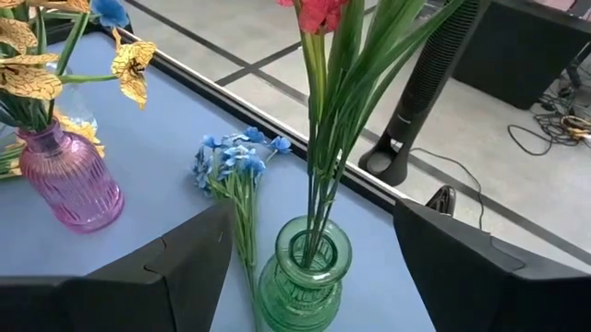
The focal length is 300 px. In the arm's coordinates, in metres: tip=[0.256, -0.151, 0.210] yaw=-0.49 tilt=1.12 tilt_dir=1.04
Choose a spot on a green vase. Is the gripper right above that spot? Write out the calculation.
Green vase: at (303, 276)
Going straight down, the gripper lands: below the image
Error right in the image ≈ 0.001 m
Error up in the image ≈ 0.012 m
Image right, in the arm's axes = (cos(yaw), sin(yaw)) = (cos(-0.49), sin(-0.49)) = (0.882, -0.471)
Image up, in the arm's axes = (-sin(yaw), cos(yaw)) = (0.471, 0.882)
Move = error right · image right + error up · image up = 0.001 · (0.882, -0.471) + 0.012 · (0.471, 0.882) = (0.007, 0.010) m
Goal = tip + move = (0.256, -0.151) + (0.007, 0.010) = (0.263, -0.141) m
Length of the move = √(0.007² + 0.010²) = 0.012 m
Lined up (within 0.02 m)? 0.012 < 0.02, so yes
